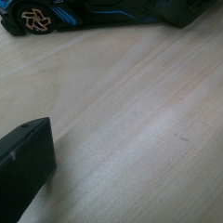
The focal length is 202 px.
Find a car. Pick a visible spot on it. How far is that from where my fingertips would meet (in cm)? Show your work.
Where the fingertips would meet: at (148, 124), depth: about 11.4 cm
Car: at (74, 14), depth: about 12.7 cm
Ahead = object depth - fingertip depth = 12.7 - 11.4 = 1.3 cm
Right of the fingertips: about -4.5 cm
Down from the fingertips: about -6.9 cm
Distance = sqrt(ahead^2 + right^2 + down^2) = sqrt(1.3^2 + (-4.5)^2 + (-6.9)^2) = 8.3 cm
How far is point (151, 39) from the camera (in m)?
0.133
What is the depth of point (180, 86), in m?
0.117
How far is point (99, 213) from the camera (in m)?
0.087
